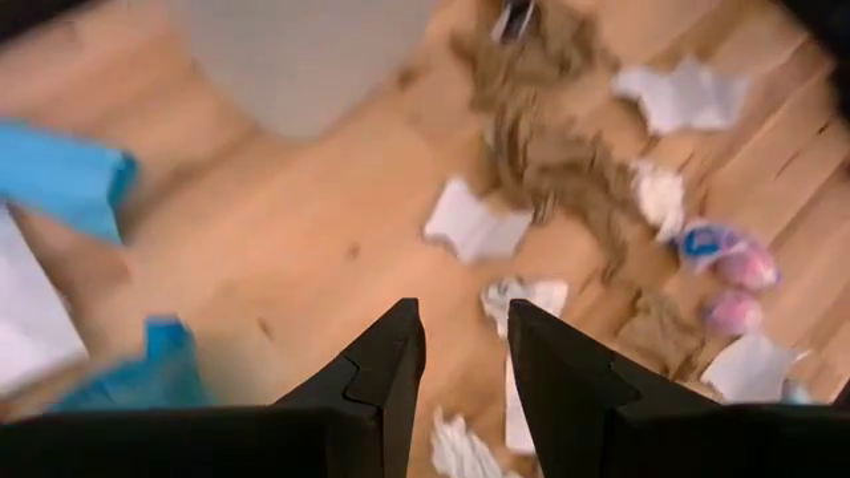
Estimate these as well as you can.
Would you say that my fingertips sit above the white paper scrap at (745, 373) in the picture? yes
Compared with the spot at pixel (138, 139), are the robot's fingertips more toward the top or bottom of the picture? bottom
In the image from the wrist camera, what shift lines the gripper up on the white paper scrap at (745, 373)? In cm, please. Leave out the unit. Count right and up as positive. (28.6, -19.5)
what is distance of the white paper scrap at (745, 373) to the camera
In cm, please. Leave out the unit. 39.8
